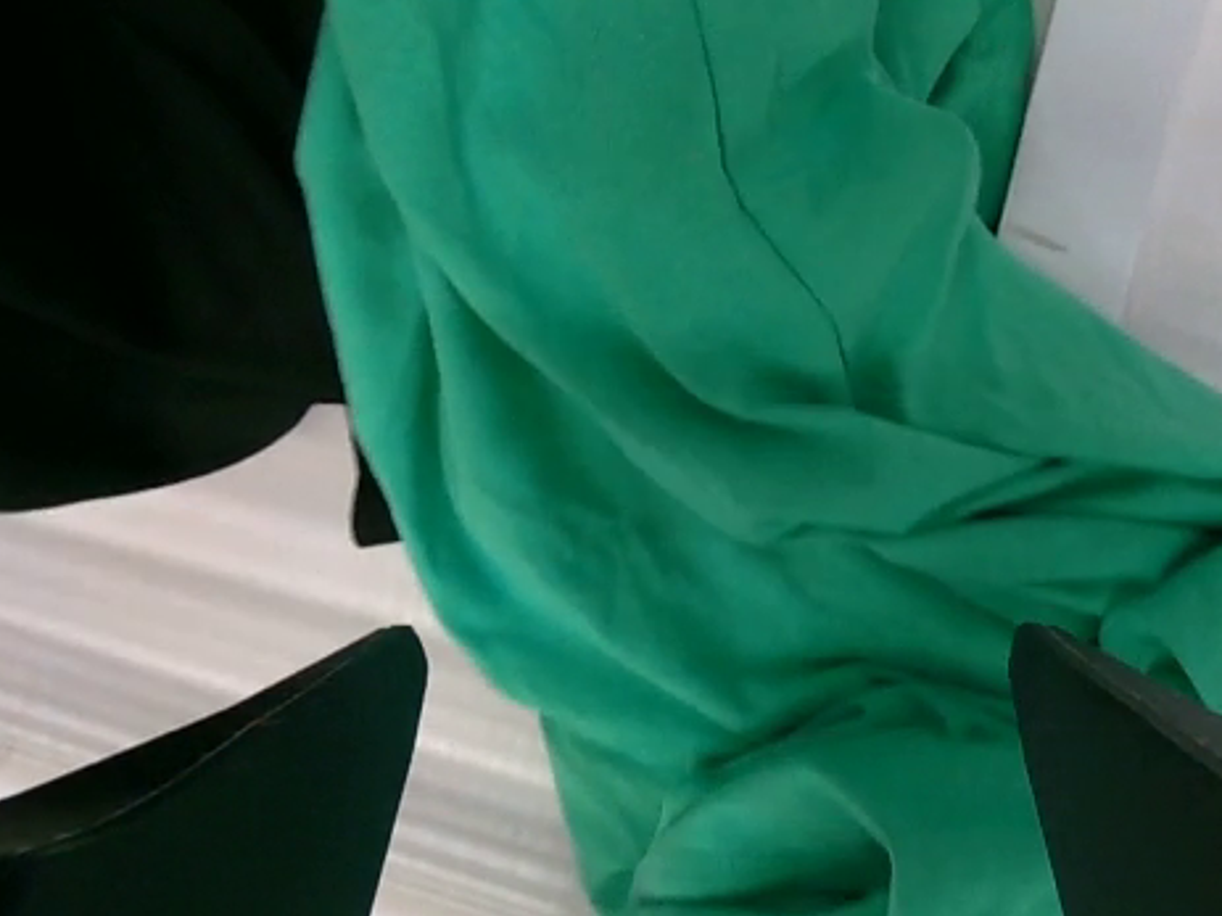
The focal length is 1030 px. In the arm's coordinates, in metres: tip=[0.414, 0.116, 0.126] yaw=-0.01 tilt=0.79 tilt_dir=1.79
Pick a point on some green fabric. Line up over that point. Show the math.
Green fabric: pixel (745, 447)
Going straight down, the gripper lands at: (788, 583)
Gap right in the picture ~ 0.000 m
Gap up in the picture ~ 0.029 m
Picture right, in the arm's axes = (cos(yaw), sin(yaw)) = (cos(-0.01), sin(-0.01)) = (1.000, -0.010)
Picture up, in the arm's axes = (-sin(yaw), cos(yaw)) = (0.010, 1.000)
Move = gap right * picture right + gap up * picture up = 0.000 * (1.000, -0.010) + 0.029 * (0.010, 1.000) = (0.000, 0.029) m
Goal = tip + move = (0.414, 0.116) + (0.000, 0.029) = (0.414, 0.145) m
Distance to move = sqrt(0.000**2 + 0.029**2) = 0.029 m
Lined up before the move (within 0.02 m)? 0.029 >= 0.02, so no
